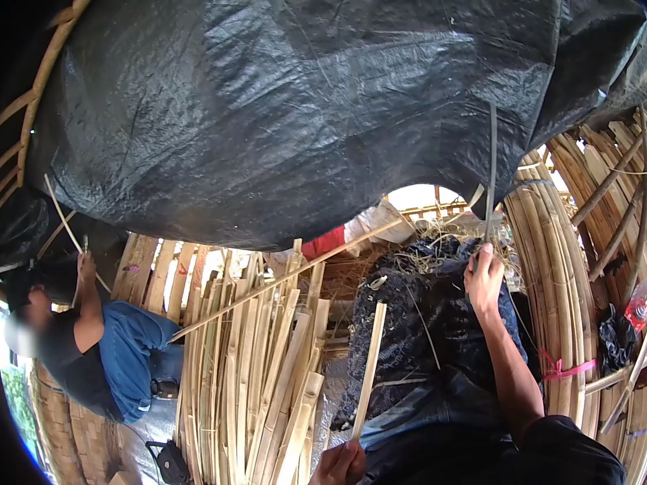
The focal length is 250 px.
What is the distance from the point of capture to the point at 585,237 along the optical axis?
0.487m

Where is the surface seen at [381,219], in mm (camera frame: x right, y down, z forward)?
(257, -103, 1093)

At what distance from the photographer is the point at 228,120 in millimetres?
426

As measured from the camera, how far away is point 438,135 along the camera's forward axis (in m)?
0.604

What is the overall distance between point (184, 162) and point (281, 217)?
329mm

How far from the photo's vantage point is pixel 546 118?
0.346 meters

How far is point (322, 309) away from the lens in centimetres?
65.6

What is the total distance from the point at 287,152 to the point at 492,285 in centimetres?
50.3

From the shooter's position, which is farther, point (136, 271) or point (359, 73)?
point (136, 271)

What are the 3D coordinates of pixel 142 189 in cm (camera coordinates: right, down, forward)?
(-55.0, -16.0, 59.0)

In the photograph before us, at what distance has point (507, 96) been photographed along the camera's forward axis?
0.369 meters

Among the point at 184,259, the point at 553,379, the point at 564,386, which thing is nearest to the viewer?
the point at 564,386

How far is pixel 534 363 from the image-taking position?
1.202 feet

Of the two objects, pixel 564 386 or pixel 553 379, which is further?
pixel 553 379

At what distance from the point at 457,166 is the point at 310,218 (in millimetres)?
485

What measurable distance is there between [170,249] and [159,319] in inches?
11.66

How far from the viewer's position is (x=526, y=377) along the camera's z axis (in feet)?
0.894

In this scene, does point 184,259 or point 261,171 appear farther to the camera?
point 184,259

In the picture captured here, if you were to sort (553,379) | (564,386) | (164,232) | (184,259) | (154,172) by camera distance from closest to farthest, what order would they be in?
(564,386) → (553,379) → (154,172) → (164,232) → (184,259)

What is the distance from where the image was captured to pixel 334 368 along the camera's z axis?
59.8 centimetres

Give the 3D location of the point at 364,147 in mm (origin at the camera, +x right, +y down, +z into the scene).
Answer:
(93, -227, 555)

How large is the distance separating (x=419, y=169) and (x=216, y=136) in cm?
61.5

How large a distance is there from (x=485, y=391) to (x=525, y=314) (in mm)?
245
